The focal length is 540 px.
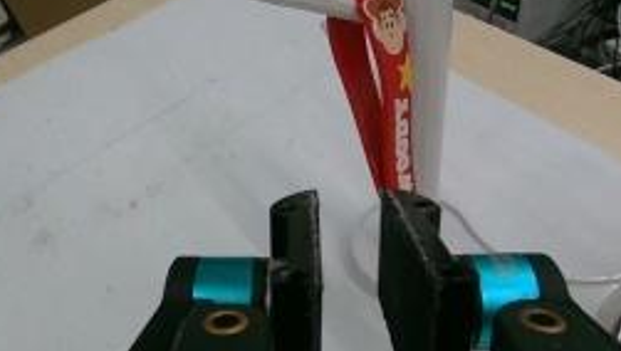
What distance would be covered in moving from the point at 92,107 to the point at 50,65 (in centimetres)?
7.9

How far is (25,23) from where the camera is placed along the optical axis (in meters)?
1.74

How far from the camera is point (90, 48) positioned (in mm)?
439

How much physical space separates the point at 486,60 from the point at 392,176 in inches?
9.57

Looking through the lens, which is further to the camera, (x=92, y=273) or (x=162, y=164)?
(x=162, y=164)

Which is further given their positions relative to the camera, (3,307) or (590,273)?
(3,307)

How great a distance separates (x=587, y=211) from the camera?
266mm

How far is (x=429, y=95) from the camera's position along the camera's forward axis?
18.0 cm

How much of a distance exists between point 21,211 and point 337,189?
193mm

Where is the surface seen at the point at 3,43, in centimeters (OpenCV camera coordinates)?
(-99.9, -43.0, 175.0)

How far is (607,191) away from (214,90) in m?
0.25

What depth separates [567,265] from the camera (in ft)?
0.80

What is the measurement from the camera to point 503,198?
27.8 centimetres

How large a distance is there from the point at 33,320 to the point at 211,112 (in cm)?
16.8

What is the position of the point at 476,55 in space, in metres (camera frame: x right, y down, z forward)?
(0.114, -0.082, 0.383)

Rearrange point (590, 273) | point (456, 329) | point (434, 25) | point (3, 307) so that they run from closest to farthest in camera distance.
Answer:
point (456, 329) < point (434, 25) < point (590, 273) < point (3, 307)

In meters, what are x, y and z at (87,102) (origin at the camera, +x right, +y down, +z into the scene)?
(-0.160, -0.052, 0.387)

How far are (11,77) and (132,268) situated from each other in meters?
0.26

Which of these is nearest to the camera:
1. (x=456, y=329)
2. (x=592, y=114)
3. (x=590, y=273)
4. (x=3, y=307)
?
(x=456, y=329)

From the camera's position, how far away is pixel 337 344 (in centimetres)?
23.6

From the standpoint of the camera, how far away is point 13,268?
0.29 m

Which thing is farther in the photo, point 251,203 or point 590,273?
point 251,203

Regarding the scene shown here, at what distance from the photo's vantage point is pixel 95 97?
15.36 inches
